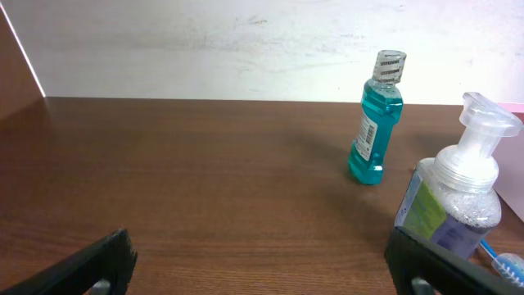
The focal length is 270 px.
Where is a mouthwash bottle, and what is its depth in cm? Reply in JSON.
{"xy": [376, 123], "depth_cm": 32.8}
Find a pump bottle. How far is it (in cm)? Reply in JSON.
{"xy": [454, 201], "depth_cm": 21.5}
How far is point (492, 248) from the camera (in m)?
0.291
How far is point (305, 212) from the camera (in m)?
0.337
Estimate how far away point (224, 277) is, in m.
0.264
